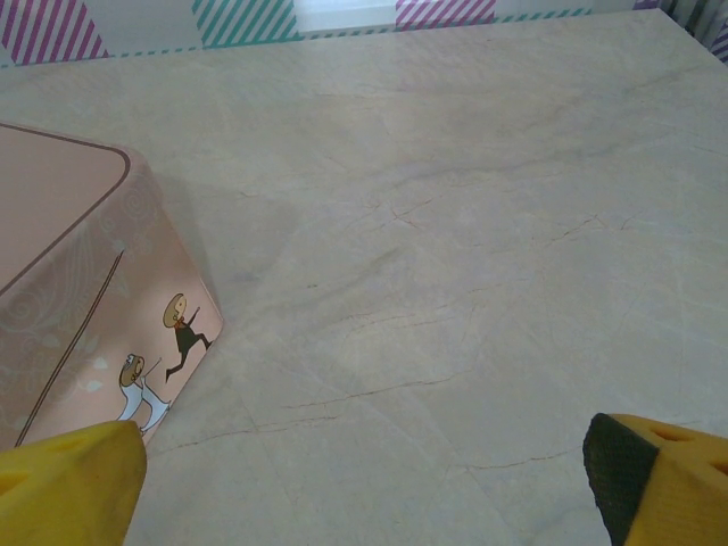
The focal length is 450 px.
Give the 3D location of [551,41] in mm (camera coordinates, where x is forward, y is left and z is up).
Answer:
(344, -150, 181)

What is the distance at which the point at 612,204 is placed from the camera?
22.8cm

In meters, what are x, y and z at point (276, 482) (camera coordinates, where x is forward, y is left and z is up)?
(0.153, 0.028, -0.072)

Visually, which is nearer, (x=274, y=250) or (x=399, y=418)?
(x=399, y=418)

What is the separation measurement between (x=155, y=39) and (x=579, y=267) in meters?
0.402

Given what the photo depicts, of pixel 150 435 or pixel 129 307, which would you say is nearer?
pixel 129 307

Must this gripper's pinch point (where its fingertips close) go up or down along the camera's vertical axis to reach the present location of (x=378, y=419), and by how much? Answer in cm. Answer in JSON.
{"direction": "down", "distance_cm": 1.9}

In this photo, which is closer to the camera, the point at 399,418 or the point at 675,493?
the point at 675,493

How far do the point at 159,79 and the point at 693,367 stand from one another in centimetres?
38.6

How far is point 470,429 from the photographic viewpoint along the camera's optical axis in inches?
6.33

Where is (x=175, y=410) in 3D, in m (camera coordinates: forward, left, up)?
(0.173, 0.071, -0.053)

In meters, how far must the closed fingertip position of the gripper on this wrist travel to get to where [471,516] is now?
0.075

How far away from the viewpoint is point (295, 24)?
1.296 ft

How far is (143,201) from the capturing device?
0.134m

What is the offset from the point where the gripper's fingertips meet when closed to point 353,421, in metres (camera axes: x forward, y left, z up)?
(0.073, 0.004, -0.019)

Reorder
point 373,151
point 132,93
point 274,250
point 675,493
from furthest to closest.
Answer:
point 132,93 > point 373,151 > point 274,250 > point 675,493

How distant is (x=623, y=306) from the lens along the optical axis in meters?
0.189

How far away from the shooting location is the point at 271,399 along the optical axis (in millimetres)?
173

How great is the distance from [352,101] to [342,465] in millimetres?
240

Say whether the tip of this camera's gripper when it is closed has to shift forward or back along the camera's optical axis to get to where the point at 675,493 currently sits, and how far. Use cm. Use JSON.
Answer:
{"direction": "back", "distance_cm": 2.4}

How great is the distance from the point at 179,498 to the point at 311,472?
0.150 ft

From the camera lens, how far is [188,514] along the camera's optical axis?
149 mm

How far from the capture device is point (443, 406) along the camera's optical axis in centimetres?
16.7

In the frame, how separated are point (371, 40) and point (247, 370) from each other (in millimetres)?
304

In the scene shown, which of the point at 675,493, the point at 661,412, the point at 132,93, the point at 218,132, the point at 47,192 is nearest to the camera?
the point at 675,493

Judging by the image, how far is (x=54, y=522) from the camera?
0.223ft

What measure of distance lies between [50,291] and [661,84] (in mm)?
360
